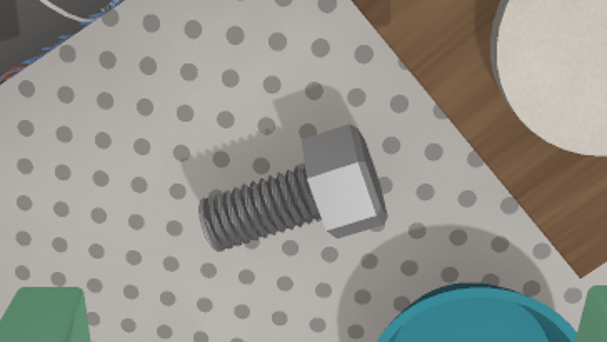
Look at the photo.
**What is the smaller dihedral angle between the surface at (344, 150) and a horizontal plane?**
approximately 60°

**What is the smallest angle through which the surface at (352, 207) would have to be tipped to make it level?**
approximately 0°

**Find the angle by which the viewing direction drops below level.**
approximately 74°

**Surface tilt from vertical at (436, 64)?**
approximately 90°

